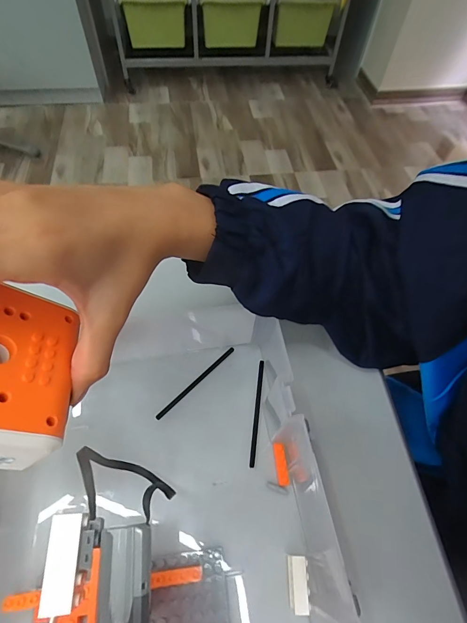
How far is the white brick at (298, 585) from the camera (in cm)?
23.8
